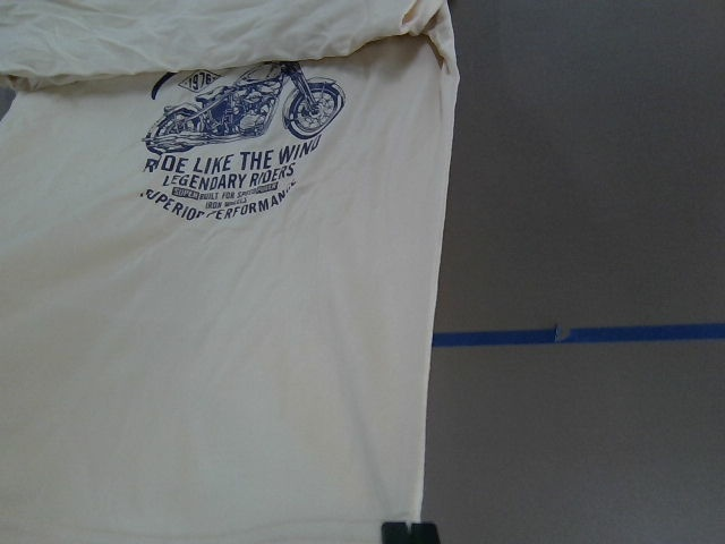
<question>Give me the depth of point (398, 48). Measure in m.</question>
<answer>0.382 metres</answer>
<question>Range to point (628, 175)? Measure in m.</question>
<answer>0.361 metres</answer>
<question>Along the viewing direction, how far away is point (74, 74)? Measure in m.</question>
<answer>0.419 metres</answer>
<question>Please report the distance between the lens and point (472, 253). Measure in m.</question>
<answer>0.381 metres</answer>
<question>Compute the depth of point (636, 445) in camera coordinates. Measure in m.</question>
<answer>0.343 metres</answer>
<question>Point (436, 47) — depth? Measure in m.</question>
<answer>0.382 metres</answer>
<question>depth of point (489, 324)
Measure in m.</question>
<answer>0.376 metres</answer>
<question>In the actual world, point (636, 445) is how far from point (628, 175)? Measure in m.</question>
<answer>0.182 metres</answer>
